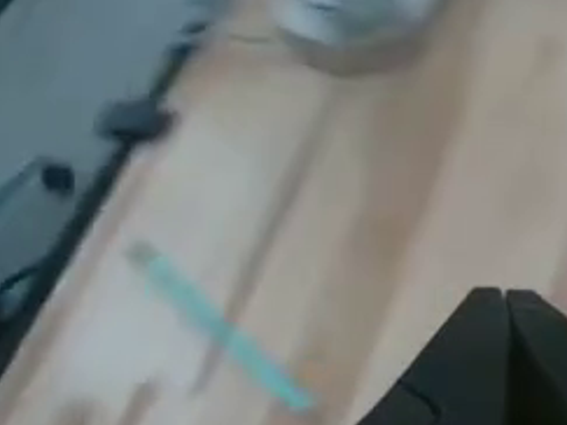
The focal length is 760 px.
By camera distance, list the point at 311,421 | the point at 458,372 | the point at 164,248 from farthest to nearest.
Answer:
1. the point at 164,248
2. the point at 311,421
3. the point at 458,372

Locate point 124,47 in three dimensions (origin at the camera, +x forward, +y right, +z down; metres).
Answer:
(1.987, -0.385, -0.414)

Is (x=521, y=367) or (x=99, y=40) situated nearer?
(x=521, y=367)

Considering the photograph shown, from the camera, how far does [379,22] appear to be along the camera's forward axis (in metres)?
0.516

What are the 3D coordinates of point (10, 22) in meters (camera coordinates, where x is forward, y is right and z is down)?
(2.219, -0.729, -0.523)

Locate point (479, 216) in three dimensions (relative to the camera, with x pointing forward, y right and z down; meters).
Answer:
(0.446, 0.119, 0.002)

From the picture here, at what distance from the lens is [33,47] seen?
2128mm

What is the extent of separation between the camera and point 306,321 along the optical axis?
459 millimetres

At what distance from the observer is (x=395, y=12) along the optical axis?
1.680 ft

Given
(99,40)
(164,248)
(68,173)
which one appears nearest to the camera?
(164,248)

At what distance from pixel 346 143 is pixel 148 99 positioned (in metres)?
0.168

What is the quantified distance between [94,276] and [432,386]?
0.484 metres

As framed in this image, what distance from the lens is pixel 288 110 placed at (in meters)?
0.543

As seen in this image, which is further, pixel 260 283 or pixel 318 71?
pixel 318 71

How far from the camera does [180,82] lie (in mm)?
596

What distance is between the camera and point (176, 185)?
1.800 feet

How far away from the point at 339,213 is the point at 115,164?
185 mm

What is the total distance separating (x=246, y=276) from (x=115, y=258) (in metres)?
0.100

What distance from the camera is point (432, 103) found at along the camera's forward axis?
0.497 meters

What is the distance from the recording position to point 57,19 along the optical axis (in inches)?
84.57

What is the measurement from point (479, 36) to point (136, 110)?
0.259 m

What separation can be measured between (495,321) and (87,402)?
0.438m

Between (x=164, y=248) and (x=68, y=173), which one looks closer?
(x=164, y=248)
